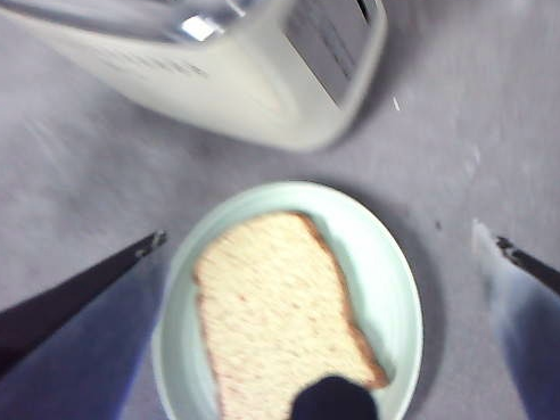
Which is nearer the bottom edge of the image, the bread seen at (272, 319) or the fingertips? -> The bread seen at (272, 319) is closer to the bottom edge than the fingertips.
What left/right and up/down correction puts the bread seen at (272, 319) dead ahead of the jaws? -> Centering the claw on the bread seen at (272, 319) means moving it 3.7 cm left and 17.4 cm down.
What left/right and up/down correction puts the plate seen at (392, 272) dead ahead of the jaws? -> Centering the claw on the plate seen at (392, 272) means moving it 4.7 cm right and 13.9 cm down.
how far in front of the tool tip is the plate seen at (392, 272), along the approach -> The approach-axis offset between the TCP and the plate seen at (392, 272) is 18.5 cm.
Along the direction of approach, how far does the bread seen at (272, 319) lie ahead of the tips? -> Along the gripper's pointing direction, the bread seen at (272, 319) lies ahead of the fingertips by 17.9 cm.
